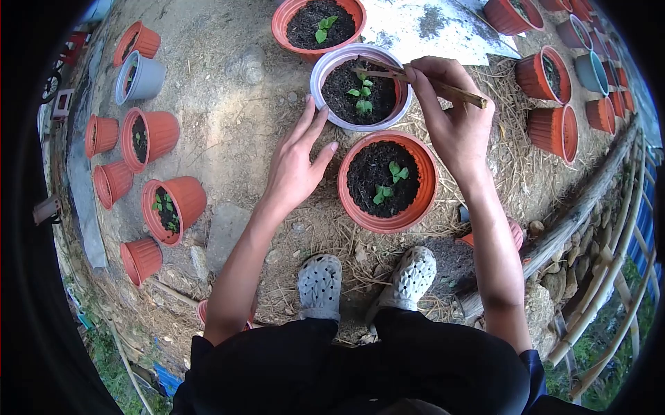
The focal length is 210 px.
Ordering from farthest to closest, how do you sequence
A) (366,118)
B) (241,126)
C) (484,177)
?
(241,126)
(366,118)
(484,177)

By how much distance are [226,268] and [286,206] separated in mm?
144

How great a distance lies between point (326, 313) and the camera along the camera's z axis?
1.546 feet

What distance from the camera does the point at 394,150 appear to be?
0.376 metres

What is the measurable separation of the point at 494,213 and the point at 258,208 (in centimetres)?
32.3

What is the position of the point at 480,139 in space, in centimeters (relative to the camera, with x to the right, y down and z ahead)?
(13.6, -7.4, 17.3)

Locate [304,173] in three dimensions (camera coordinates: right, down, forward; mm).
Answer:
(-56, -56, 300)

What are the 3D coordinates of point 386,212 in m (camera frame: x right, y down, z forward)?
(0.081, -0.001, 0.404)

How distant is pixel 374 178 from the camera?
1.279 ft

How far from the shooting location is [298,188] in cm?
30.1

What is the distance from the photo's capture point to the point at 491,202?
213 mm

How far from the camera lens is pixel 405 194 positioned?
401 mm

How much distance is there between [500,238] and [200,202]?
61.9 cm

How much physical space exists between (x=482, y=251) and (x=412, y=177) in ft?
0.653

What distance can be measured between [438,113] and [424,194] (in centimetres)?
21.6

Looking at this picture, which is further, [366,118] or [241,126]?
[241,126]

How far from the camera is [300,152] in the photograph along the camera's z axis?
11.48 inches

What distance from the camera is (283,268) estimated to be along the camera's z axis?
552mm

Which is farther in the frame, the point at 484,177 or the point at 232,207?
the point at 232,207

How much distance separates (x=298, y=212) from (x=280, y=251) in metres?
0.119

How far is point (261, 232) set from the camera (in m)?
0.292

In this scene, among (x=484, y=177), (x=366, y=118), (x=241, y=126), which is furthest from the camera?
(x=241, y=126)
